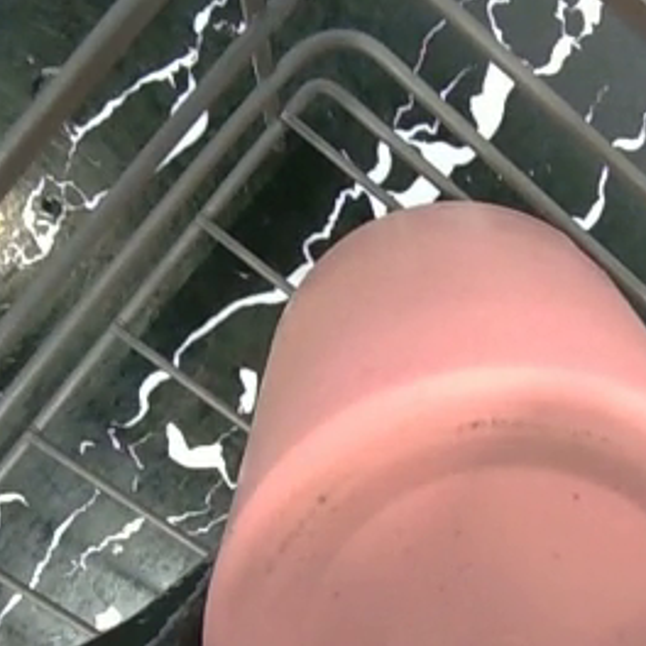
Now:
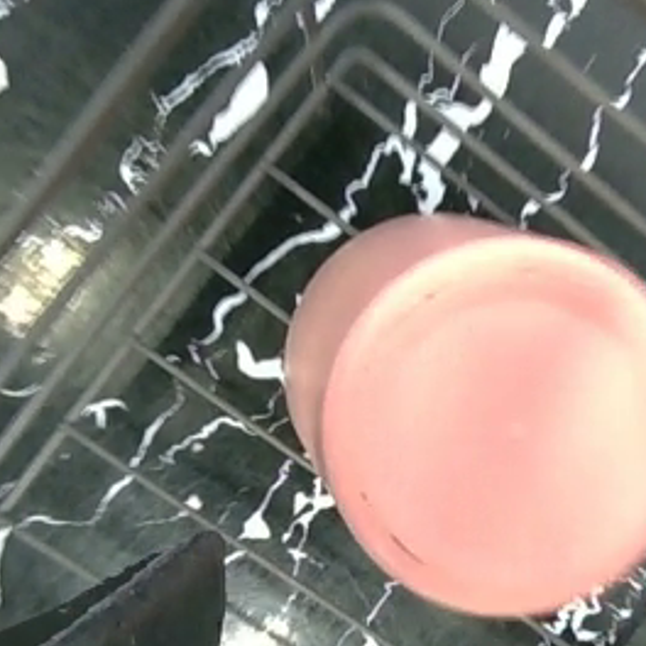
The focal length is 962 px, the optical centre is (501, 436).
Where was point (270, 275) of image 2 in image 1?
[207, 345]
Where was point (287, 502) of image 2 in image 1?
hidden
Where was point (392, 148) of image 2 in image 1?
[360, 192]
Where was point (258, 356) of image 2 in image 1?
[193, 441]
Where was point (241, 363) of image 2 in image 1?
[171, 449]
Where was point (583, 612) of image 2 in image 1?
out of view
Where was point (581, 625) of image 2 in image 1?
out of view
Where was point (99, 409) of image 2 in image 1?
out of view
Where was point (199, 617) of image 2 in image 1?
on the gripper
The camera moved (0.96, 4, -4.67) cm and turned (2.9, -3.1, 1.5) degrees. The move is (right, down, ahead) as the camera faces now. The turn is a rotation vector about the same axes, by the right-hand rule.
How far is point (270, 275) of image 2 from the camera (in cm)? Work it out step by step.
Match in image 1: (207, 345)
Lens distortion: small
With the camera's turn undone = (207, 345) rotated by (-2.9, 3.1, -1.5) degrees = (262, 402)
Parallax in y = 402 - 275 = 127 px
Pixels from centre = 402 - 436 = -34 px
Depth = (focal length × move down - pixels from centre × move ahead) / parallax = (962 × 4 - (-34) × (-4.67)) / 127 = (3848 - 158.78) / 127 = 3689.22 / 127 = 29.0 cm
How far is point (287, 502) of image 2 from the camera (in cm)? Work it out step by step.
Match in image 1: hidden, so can't triangulate
Depth ≈ 29.7 cm
